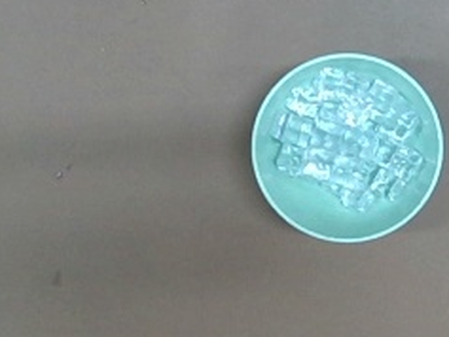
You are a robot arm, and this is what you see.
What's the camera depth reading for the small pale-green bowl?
547 millimetres

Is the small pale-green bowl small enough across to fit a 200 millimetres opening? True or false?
true

